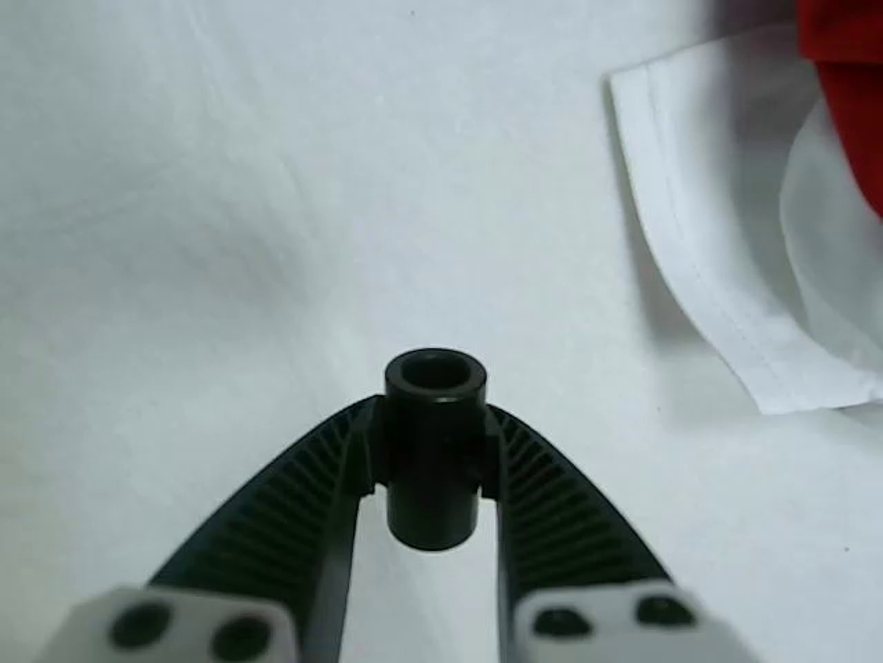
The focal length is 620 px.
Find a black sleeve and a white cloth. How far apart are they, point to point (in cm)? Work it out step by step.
Black sleeve: at (435, 471), depth ≈ 12.8 cm
White cloth: at (731, 249), depth ≈ 18.6 cm
Gap across the image ≈ 10.2 cm
Depth gap = 18.6 - 12.8 = 5.8 cm
Straight-line distance = sqrt(gap across the image^2 + depth gap^2) = sqrt(10.2^2 + 5.8^2) = 11.7 cm
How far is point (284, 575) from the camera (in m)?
0.085
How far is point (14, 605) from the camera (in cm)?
24.8
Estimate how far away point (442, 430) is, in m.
0.124
